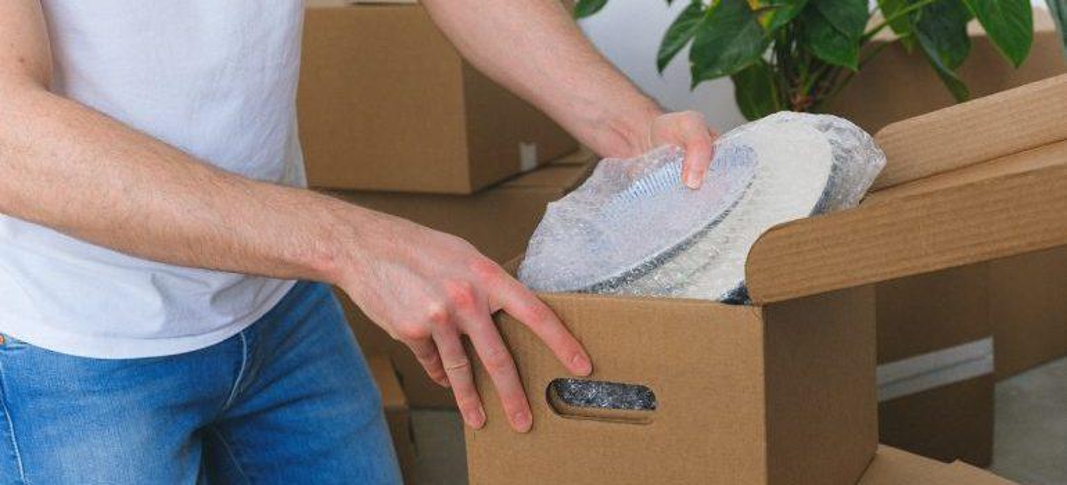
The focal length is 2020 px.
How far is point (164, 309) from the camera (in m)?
1.78
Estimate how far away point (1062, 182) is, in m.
1.33
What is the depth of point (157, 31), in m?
1.76
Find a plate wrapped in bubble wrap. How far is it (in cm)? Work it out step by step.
Location: (701, 221)
Edges: (518, 276), (876, 146)
Apparent size = √((876 - 518)² + (276 - 146)²) = 381 px
Physical size ≈ 29.3 cm
Depth = focal length · physical size / apparent size = 2020 · 29.3 / 381 = 155.3 cm
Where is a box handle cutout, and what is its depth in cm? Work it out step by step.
Location: (602, 401)
Edges: (545, 394), (654, 406)
Apparent size = √((654 - 545)² + (406 - 394)²) = 110 px
Physical size ≈ 8.2 cm
Depth = focal length · physical size / apparent size = 2020 · 8.2 / 110 = 150.6 cm
